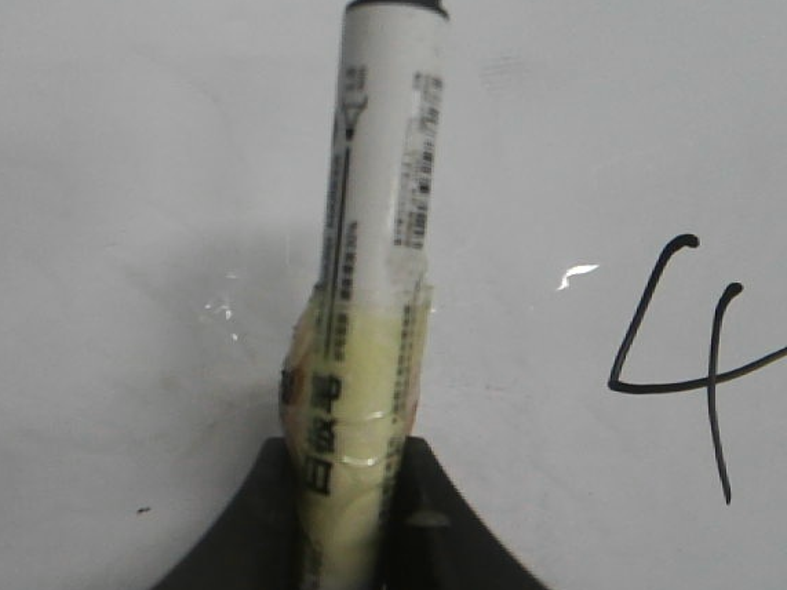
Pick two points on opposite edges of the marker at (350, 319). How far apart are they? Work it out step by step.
Actual size ≈ 1.9 cm
Edges: (303, 314), (424, 329)
Apparent size = sqrt((424 - 303)^2 + (329 - 314)^2) = 122 px
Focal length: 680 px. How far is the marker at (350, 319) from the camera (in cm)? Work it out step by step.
Distance = focal length * actual size / apparent size = 680 * 1.9 / 122 = 10.6 cm
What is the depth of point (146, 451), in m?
0.164
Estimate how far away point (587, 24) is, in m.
0.182
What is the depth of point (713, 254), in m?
0.193
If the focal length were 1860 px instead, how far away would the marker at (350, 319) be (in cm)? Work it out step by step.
Distance = focal length * actual size / apparent size = 1860 * 1.9 / 122 = 29.0 cm
